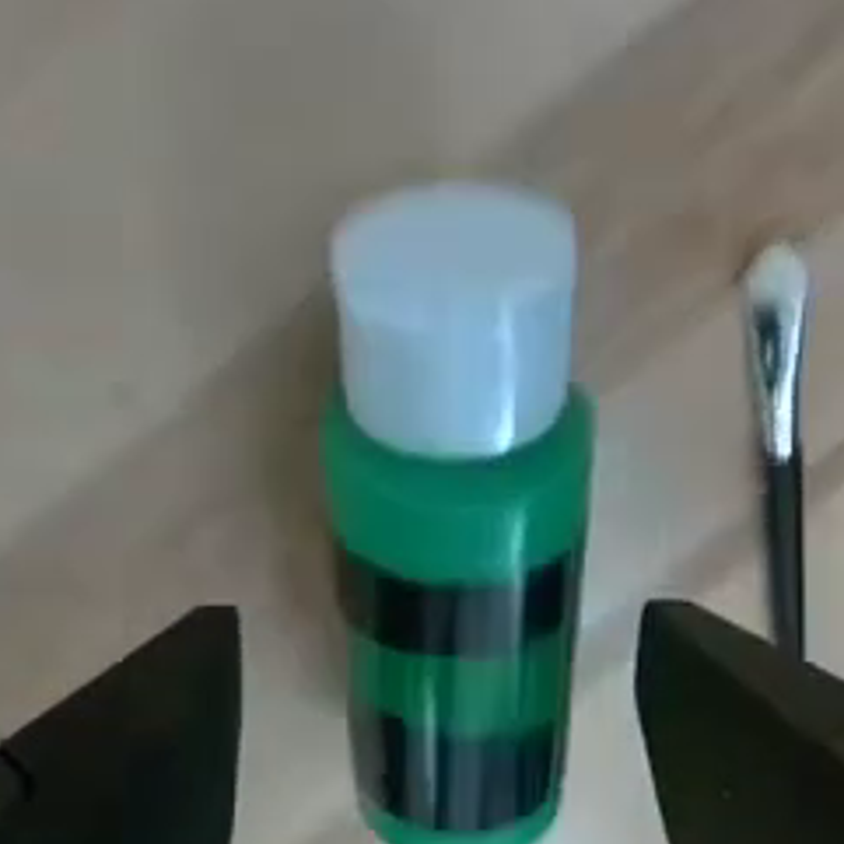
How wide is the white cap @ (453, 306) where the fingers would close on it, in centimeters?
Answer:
2.5
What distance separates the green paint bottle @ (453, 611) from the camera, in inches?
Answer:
5.1
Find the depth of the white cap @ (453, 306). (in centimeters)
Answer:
11.4
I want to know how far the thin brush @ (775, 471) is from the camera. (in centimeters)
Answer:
18.8
